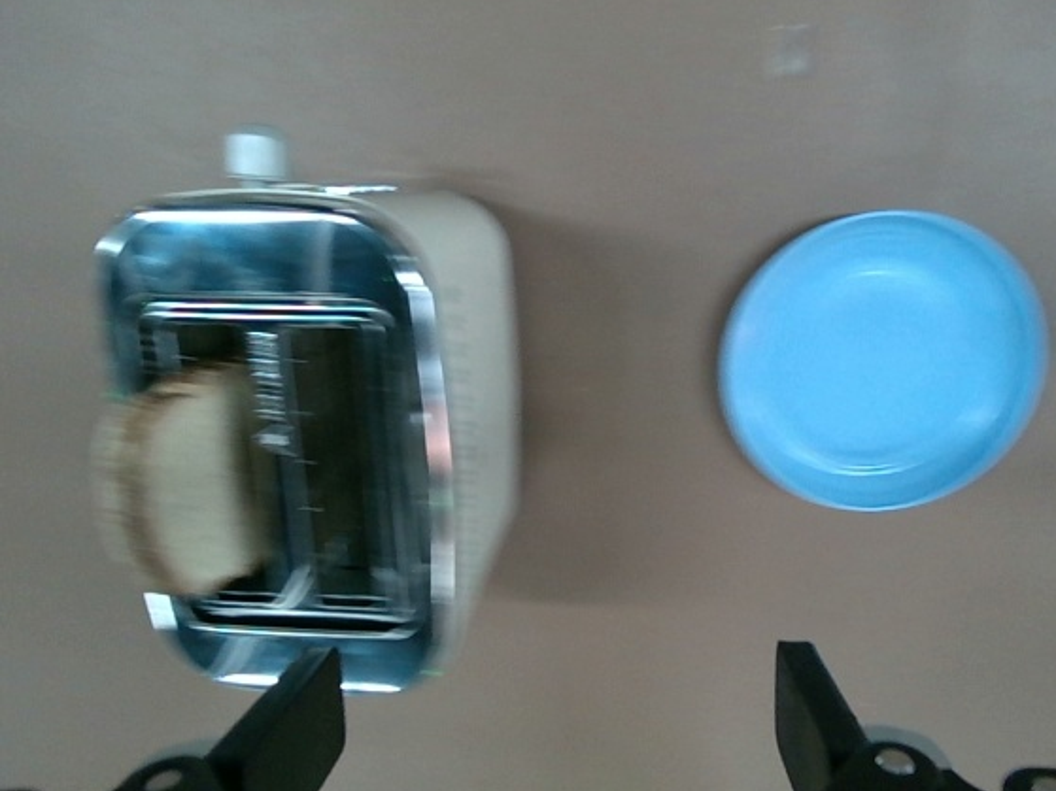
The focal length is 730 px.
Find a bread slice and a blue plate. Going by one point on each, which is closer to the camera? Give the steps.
Bread slice: at (178, 512), depth ≈ 31.0 cm
Blue plate: at (883, 367), depth ≈ 48.0 cm
Depths: 31.0 < 48.0
Answer: bread slice
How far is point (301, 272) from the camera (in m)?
0.306
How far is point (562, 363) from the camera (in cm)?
50.0
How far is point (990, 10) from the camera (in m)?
0.427
